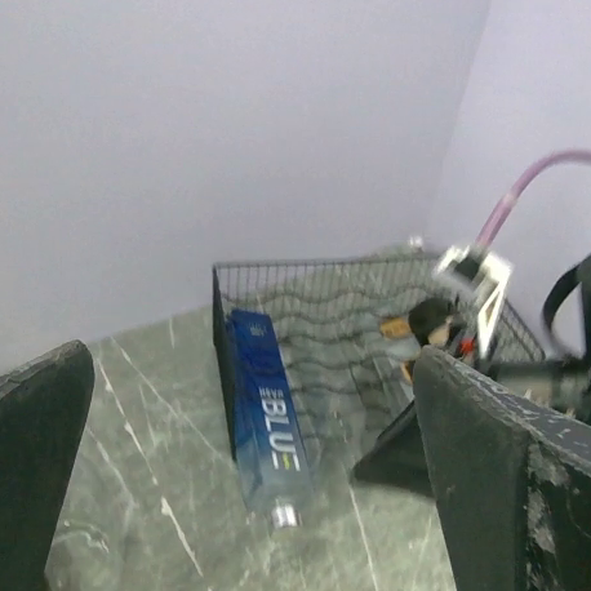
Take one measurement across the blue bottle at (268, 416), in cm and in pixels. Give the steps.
True size ≈ 6.8 cm
Edge pixels: (236, 423), (294, 412)
Size in the image = sqrt((294 - 236)^2 + (423 - 412)^2) = 59 px
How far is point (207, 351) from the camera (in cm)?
80.7
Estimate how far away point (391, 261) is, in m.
0.994
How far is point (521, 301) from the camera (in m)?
0.932
